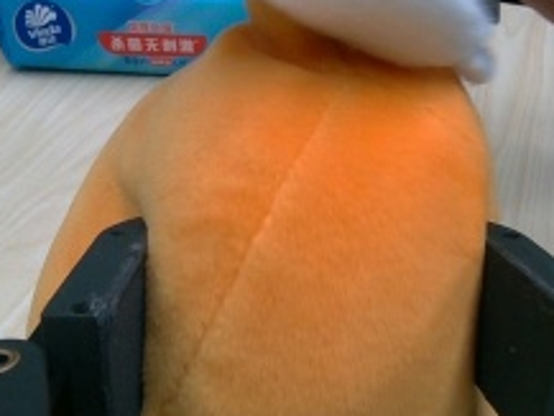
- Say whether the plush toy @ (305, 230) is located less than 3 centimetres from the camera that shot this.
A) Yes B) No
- B
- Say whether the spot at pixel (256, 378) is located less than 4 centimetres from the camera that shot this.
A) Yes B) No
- B
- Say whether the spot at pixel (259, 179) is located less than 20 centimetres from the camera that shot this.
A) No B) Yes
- B
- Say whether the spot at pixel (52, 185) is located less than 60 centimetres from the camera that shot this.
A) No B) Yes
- B
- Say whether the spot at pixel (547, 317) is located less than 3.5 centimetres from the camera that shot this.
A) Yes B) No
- B
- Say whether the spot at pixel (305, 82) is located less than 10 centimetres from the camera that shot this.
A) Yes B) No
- A
